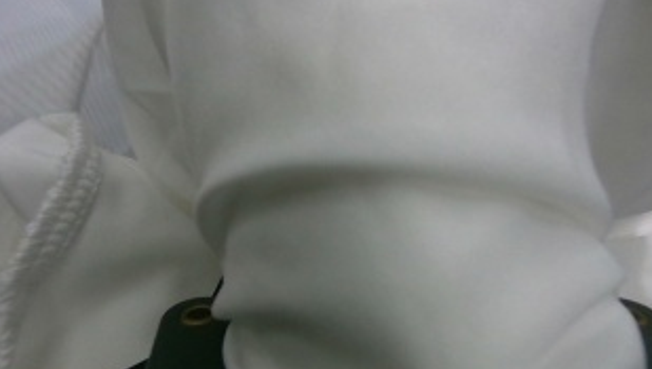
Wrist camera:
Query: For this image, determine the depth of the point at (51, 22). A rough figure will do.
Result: It's about 44 centimeters away.
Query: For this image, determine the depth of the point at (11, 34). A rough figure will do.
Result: It's about 41 centimeters away.
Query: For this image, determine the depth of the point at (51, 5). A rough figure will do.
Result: It's about 46 centimeters away.
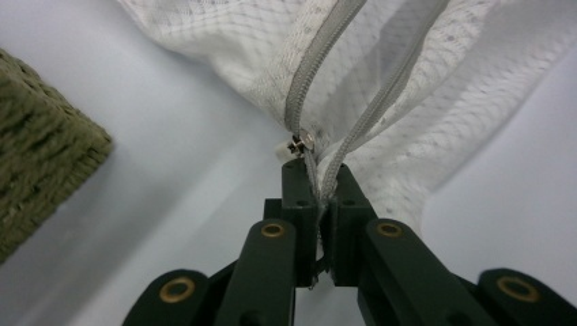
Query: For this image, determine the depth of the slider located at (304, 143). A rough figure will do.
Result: It's about 10 centimeters away.
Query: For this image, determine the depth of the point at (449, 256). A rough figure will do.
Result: It's about 12 centimeters away.
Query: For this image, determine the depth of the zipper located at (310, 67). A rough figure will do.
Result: It's about 10 centimeters away.
